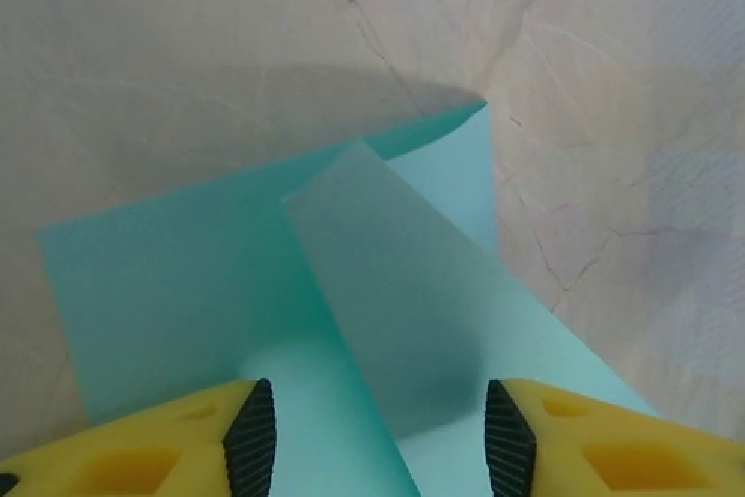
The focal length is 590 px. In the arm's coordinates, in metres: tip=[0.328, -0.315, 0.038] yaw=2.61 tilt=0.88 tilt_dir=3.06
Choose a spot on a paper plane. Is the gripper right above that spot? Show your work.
Paper plane: at (398, 303)
Where the gripper would land: (309, 379)
Gap right in the picture: about 0.014 m
Gap up in the picture: about 0.012 m
Picture right, in the arm's axes = (cos(yaw), sin(yaw)) = (cos(2.61), sin(2.61)) = (-0.862, 0.507)
Picture up, in the arm's axes = (-sin(yaw), cos(yaw)) = (-0.507, -0.862)
Move = gap right * picture right + gap up * picture up = 0.014 * (-0.862, 0.507) + 0.012 * (-0.507, -0.862) = (-0.018, -0.003) m
New position = tip + move = (0.328, -0.315) + (-0.018, -0.003) = (0.310, -0.318) m
Distance to move = sqrt((-0.018)^2 + (-0.003)^2) = 0.018 m
Lined up (within 0.02 m)? 0.018 < 0.02, so yes
